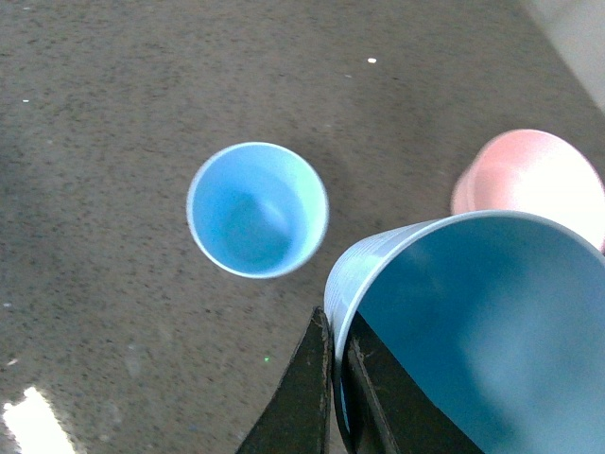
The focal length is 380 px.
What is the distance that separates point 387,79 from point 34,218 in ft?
0.980

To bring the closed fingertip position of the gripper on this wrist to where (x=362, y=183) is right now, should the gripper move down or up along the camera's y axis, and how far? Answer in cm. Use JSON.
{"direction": "up", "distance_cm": 6.2}

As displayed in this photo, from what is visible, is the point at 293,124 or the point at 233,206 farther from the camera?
the point at 293,124

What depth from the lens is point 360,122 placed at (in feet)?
1.049

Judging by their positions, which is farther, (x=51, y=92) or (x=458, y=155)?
(x=458, y=155)

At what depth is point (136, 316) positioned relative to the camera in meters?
0.258

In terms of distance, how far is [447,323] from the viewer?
6.06 inches

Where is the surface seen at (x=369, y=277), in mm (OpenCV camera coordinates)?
(14, 10, 81)

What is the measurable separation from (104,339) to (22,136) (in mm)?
156

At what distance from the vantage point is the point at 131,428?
9.63 inches

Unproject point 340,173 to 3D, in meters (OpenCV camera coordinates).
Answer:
(0.031, -0.047, 0.307)

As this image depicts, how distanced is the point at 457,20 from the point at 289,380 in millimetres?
402

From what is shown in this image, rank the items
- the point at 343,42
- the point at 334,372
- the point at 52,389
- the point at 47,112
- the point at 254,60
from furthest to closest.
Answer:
the point at 343,42
the point at 254,60
the point at 47,112
the point at 52,389
the point at 334,372

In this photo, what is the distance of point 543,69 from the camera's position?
1.214 feet

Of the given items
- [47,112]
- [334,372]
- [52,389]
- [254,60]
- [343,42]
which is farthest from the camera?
[343,42]

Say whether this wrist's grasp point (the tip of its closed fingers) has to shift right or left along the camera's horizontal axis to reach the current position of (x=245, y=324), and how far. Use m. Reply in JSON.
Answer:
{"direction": "left", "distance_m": 0.049}

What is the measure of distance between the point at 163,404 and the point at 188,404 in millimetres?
17

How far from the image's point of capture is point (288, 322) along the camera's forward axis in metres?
0.277

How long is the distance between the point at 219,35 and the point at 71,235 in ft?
0.642

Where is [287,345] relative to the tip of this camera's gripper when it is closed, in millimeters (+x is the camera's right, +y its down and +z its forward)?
(-19, 60, 173)

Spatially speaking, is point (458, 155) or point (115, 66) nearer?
point (115, 66)

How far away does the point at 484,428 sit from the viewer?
0.124 metres

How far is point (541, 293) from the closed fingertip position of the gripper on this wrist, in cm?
6.9

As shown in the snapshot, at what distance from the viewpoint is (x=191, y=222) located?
198 mm

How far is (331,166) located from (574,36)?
0.956 feet

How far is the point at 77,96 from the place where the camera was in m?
0.279

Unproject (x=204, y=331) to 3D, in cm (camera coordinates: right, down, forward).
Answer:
(-6.9, 7.1, 26.5)
